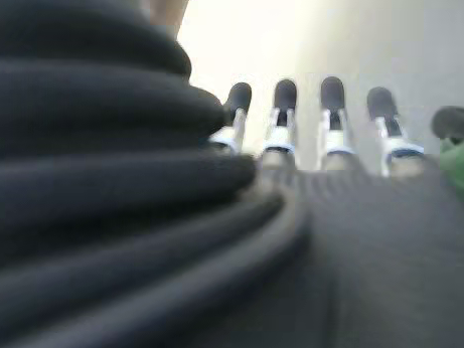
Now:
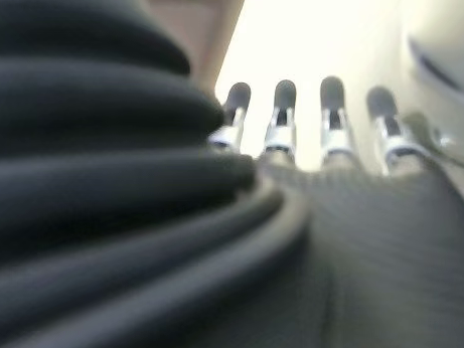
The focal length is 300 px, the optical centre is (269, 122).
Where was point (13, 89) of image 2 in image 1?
on the gripper
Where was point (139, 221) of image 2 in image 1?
on the gripper
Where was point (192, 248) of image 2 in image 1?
on the gripper
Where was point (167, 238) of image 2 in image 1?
on the gripper
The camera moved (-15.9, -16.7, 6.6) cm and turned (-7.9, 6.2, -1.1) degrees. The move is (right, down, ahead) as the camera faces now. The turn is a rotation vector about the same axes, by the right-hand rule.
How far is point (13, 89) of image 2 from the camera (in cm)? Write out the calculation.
Match in image 1: it moves with the camera, so can't triangulate
Depth by eye ≈ 4.6 cm
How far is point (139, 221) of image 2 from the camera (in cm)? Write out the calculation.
Match in image 1: it moves with the camera, so can't triangulate
Depth by eye ≈ 5.2 cm
